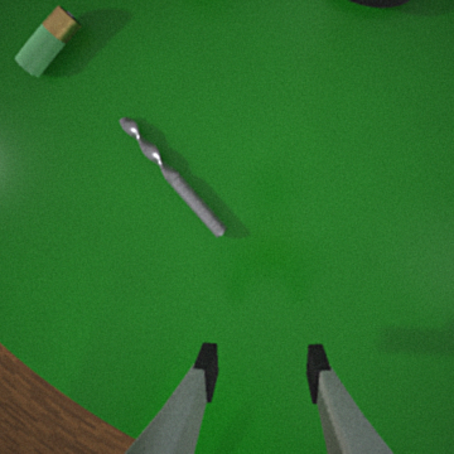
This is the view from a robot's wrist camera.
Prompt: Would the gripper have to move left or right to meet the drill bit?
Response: left

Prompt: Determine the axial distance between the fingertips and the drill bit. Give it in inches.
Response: 1.9

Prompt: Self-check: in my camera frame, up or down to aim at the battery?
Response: up

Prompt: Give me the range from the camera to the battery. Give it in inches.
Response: 6.8

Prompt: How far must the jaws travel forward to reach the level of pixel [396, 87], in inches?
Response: 2.2

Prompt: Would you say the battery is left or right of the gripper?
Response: left

